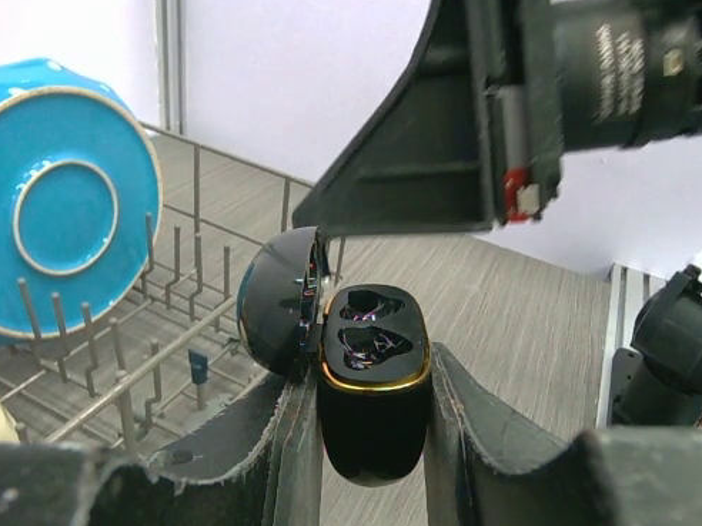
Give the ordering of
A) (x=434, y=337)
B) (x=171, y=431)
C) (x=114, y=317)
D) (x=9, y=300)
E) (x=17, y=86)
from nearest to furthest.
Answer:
(x=17, y=86)
(x=9, y=300)
(x=171, y=431)
(x=114, y=317)
(x=434, y=337)

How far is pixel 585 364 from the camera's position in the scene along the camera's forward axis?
549mm

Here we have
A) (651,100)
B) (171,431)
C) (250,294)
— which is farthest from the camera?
(171,431)

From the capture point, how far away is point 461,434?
82mm

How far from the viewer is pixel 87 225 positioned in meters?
0.406

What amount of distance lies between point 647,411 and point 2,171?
1.641ft

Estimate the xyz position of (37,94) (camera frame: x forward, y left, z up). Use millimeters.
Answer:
(345, 185, 99)

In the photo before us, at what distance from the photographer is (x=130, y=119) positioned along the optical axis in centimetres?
41.3

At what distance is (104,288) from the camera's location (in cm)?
43.2

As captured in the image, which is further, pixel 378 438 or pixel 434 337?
pixel 434 337

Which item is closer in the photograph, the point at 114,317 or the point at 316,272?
the point at 316,272

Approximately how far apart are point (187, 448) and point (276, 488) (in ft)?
0.047

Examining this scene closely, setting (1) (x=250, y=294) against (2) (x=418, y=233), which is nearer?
(1) (x=250, y=294)

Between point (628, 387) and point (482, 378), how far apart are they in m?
0.128

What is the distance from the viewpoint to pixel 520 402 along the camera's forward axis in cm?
49.1

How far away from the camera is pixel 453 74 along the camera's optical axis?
0.639ft

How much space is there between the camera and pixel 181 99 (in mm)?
926

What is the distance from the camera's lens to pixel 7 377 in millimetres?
426

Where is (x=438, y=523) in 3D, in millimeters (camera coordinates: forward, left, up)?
(94, -15, -45)

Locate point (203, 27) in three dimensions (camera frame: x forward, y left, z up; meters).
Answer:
(0.856, 0.218, 0.349)

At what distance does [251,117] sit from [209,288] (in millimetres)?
401

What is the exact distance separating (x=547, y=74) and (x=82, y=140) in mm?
317

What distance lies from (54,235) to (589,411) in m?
0.455
